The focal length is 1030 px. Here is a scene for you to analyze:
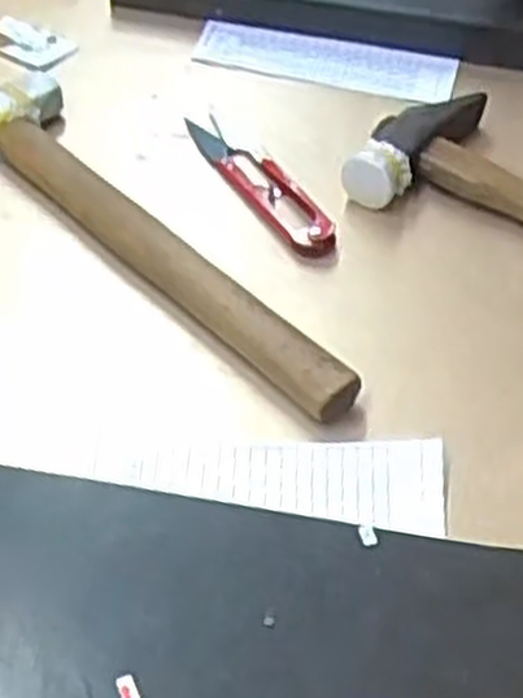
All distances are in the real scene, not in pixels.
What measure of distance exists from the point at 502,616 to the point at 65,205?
277mm

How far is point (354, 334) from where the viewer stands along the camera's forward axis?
0.443 m

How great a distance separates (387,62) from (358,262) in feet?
0.564

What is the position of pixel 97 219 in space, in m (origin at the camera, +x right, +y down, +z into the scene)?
(-0.074, -0.057, 0.478)

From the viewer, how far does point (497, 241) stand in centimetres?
49.2

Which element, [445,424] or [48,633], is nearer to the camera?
[48,633]

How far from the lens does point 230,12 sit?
59.7cm

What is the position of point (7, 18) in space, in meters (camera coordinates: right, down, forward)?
(-0.140, -0.181, 0.600)

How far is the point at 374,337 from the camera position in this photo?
44.1cm

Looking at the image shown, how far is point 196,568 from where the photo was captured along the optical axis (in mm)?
345

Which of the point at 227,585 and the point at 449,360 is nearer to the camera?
the point at 227,585

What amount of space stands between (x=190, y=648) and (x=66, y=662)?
39 mm

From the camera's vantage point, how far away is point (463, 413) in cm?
41.9

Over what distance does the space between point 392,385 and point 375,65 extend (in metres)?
0.244

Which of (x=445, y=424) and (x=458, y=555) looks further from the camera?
(x=445, y=424)

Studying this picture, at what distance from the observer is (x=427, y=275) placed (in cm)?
47.3

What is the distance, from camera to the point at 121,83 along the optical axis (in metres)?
0.560

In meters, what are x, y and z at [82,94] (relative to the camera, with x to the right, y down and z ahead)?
(-0.091, -0.128, 0.546)

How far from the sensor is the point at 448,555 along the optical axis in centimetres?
35.1

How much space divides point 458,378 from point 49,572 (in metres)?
0.189

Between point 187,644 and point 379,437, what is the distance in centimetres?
12.1
